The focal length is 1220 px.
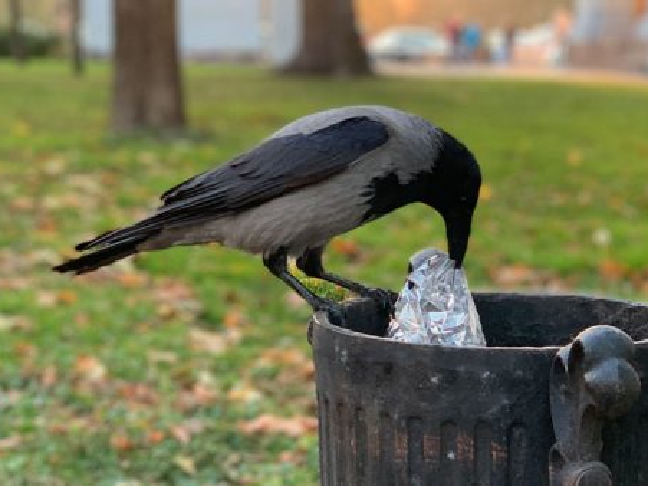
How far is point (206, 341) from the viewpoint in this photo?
607 cm

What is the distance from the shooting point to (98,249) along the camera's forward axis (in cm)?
302

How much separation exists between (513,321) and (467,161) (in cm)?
43

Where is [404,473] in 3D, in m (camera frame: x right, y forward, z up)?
(0.17, 2.50, -0.47)

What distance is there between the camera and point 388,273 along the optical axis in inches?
285

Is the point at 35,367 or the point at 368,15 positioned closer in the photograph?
the point at 35,367

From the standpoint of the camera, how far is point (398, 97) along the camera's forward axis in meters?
18.0

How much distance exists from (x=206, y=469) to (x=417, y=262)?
1.91 m

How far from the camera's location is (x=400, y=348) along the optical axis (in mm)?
2471

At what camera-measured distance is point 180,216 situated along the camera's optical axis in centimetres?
298

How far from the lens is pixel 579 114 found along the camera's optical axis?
51.4 ft

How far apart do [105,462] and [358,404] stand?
2262 millimetres

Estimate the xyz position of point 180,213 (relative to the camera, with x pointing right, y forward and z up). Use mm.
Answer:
(-351, 2971, 72)

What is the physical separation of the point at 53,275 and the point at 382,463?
16.8 feet

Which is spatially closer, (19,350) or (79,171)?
(19,350)

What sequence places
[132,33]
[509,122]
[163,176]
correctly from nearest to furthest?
[163,176] < [132,33] < [509,122]

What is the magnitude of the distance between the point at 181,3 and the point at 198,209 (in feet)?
133

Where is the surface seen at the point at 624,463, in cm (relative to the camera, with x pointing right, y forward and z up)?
(61, 248, -45)

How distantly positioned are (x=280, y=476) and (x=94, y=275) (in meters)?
3.21

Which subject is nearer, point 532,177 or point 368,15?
point 532,177

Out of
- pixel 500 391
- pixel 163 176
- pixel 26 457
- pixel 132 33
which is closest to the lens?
pixel 500 391

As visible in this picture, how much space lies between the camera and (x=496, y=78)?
1077 inches

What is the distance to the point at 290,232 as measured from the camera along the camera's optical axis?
9.71ft
